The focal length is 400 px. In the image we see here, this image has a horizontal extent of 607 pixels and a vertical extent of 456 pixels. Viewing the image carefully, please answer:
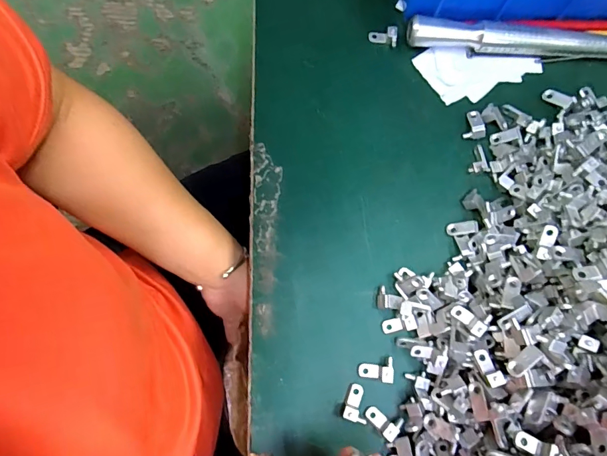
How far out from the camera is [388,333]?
297mm

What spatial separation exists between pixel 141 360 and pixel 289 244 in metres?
0.130

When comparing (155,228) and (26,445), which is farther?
(155,228)

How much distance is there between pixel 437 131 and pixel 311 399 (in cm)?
23.5

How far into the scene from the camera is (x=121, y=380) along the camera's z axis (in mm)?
225

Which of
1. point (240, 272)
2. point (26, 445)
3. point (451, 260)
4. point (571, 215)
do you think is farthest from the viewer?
point (240, 272)

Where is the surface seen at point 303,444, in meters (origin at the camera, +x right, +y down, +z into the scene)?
(0.000, 0.151, 0.281)

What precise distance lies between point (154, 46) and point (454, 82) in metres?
1.120

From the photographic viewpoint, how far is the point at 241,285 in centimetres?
35.5

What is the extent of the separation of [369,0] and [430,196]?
18.9cm

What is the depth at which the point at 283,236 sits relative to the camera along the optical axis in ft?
1.031

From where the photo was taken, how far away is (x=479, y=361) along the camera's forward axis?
0.863 feet

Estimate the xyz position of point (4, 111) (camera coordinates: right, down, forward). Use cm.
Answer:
(-15.5, -6.0, 20.8)

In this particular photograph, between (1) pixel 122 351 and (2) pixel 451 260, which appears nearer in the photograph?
(1) pixel 122 351

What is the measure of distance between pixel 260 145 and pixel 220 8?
107.0 centimetres

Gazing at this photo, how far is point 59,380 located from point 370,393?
0.197m

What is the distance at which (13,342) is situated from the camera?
0.532 feet

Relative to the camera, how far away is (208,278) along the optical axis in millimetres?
346

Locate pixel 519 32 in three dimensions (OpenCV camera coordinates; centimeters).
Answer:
(18.1, -16.3, 33.5)

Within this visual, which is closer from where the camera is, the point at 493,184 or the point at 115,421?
the point at 115,421

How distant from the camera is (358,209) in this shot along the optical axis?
319 millimetres

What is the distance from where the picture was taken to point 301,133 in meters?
0.335

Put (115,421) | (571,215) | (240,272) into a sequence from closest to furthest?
1. (115,421)
2. (571,215)
3. (240,272)
